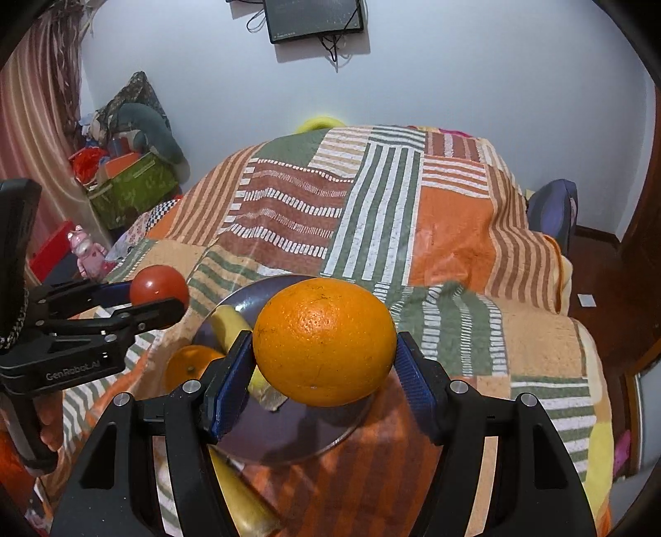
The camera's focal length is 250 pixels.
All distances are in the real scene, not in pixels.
direct distance the spot at (406, 89)–the spot at (117, 217): 165.7 centimetres
the spot at (388, 467) range from camera: 13.9 centimetres
lens-to-spot at (117, 217) distance: 111.2 centimetres
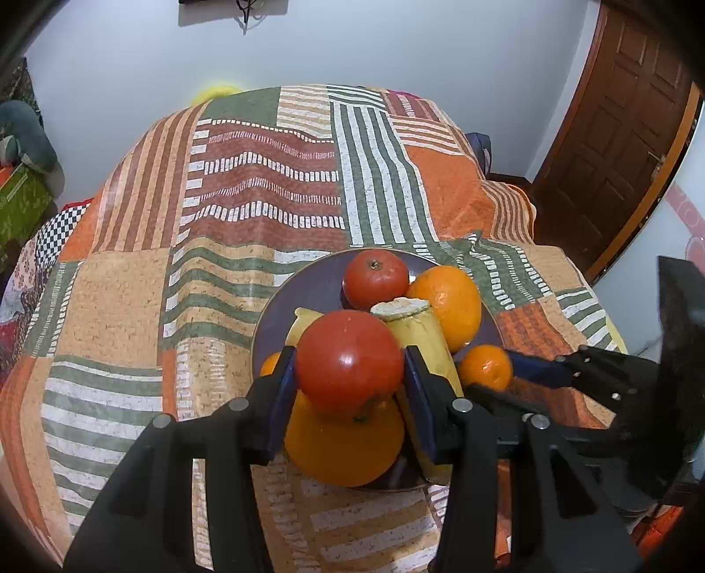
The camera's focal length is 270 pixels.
direct distance the spot at (328, 489)–the spot at (278, 369): 10.1 centimetres
the spot at (491, 139) range from camera: 138.9 centimetres
lens-to-spot at (328, 489) distance: 13.1 centimetres
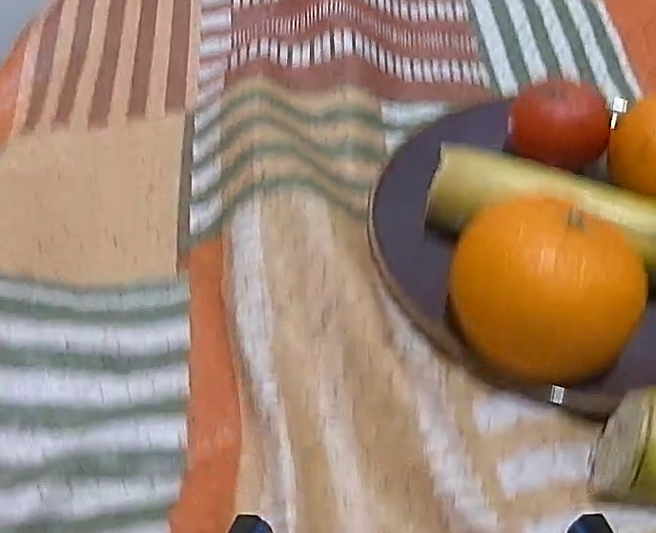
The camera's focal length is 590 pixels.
direct distance the spot at (550, 431)–the spot at (529, 143): 13.8 centimetres
the spot at (123, 140) range from camera: 31.7 centimetres
lens-to-spot at (400, 197) distance: 25.1 centimetres
